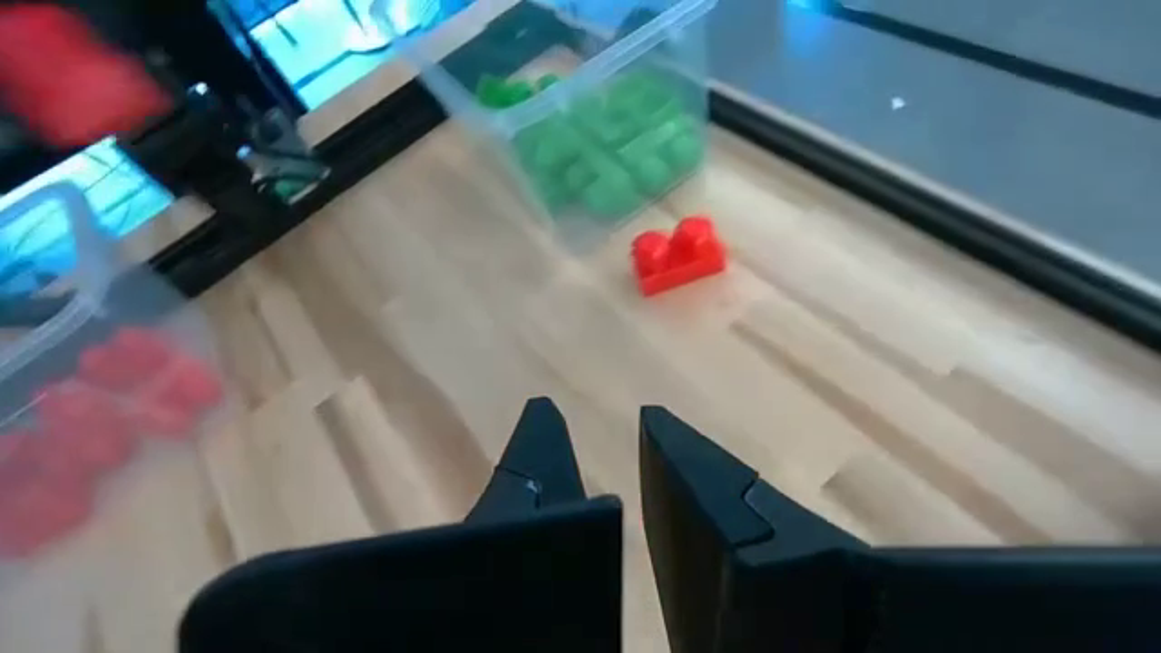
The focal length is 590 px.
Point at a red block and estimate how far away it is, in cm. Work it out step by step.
Position in the image: (679, 260)
Edges: (636, 268), (717, 240)
Span in pixels = sqrt((717 - 636)**2 + (268 - 240)**2) = 86 px
True span ~ 5.8 cm
Depth = focal length * true span / span in pixels = 590 * 5.8 / 86 = 39.8 cm
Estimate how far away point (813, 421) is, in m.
0.349
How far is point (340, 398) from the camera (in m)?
0.455
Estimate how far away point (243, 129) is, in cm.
64.4
